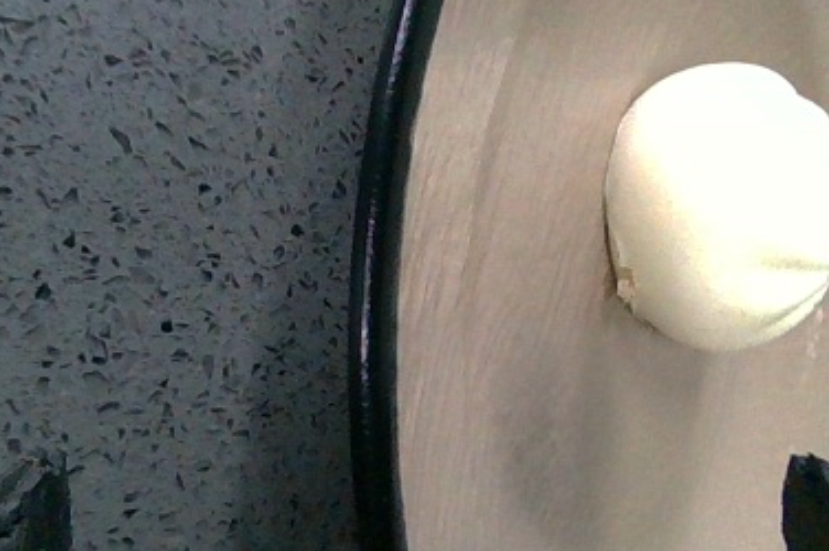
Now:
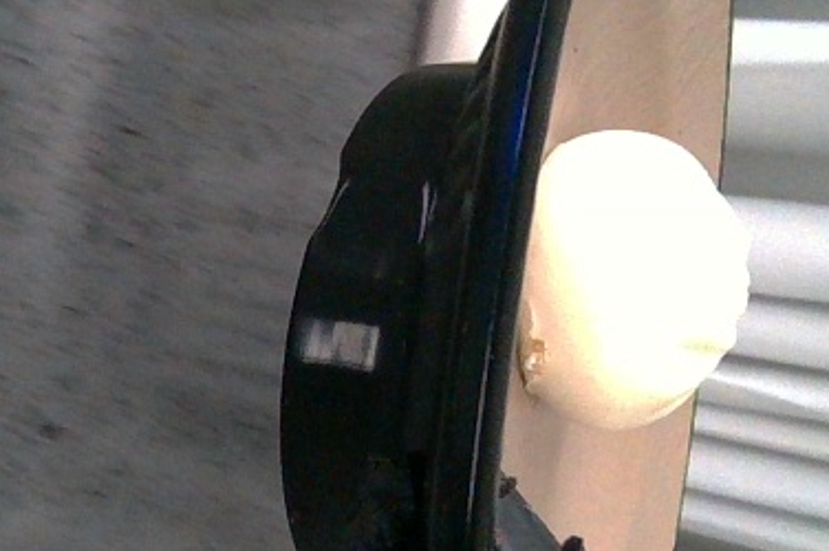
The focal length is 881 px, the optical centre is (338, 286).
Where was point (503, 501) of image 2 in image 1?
on the gripper
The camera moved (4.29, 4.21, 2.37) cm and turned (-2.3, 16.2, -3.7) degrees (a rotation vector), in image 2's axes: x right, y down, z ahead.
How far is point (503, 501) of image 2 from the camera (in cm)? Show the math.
Same point in image 1: it moves with the camera, so can't triangulate
Estimated depth ~ 8.6 cm
